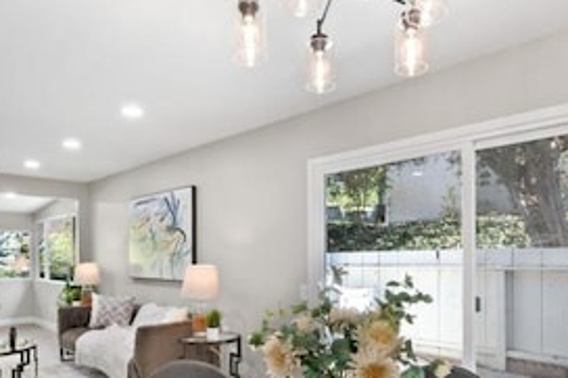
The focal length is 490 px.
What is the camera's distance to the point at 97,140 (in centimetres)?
503

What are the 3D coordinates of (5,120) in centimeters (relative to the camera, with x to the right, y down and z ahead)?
(-233, -53, 429)

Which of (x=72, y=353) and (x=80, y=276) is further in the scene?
(x=80, y=276)

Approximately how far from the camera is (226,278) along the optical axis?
15.4 feet

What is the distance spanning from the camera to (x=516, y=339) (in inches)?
106

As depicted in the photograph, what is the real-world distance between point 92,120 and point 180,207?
1.40 metres

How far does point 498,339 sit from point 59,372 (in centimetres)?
446

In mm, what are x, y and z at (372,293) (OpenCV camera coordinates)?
(644, 783, 3481)

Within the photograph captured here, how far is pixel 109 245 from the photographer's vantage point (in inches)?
269

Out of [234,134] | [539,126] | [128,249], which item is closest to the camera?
[539,126]

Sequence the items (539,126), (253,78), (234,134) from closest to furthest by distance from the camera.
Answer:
(539,126) → (253,78) → (234,134)

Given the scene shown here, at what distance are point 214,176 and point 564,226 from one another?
326cm

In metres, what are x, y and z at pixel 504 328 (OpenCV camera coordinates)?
(1.27, 0.83, 2.75)

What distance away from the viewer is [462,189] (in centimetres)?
298

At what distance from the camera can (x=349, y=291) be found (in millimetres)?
3611

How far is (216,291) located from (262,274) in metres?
0.47

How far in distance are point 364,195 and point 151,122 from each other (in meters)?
1.95

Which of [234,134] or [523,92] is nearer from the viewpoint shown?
[523,92]

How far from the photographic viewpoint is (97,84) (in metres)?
3.45

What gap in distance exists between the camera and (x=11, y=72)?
323 centimetres

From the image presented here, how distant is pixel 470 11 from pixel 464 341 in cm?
179

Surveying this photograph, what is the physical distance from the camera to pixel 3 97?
3.70 metres
